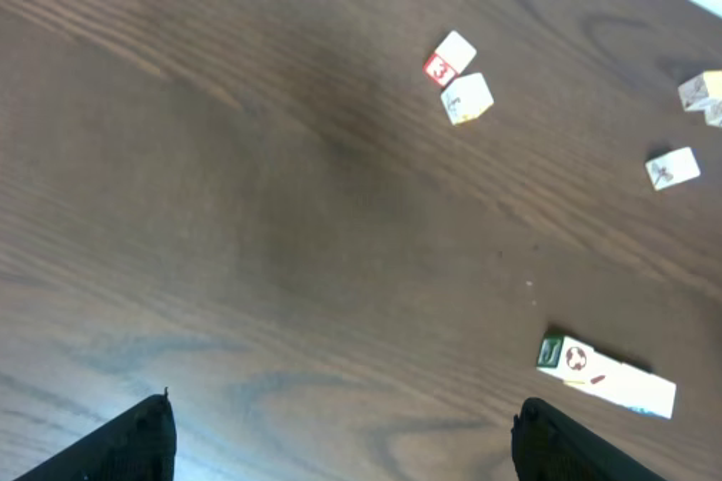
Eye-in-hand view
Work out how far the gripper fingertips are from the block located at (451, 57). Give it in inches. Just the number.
15.1

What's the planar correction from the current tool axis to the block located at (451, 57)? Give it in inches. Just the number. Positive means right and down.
(3.6, -2.0)

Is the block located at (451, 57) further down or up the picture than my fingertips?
up

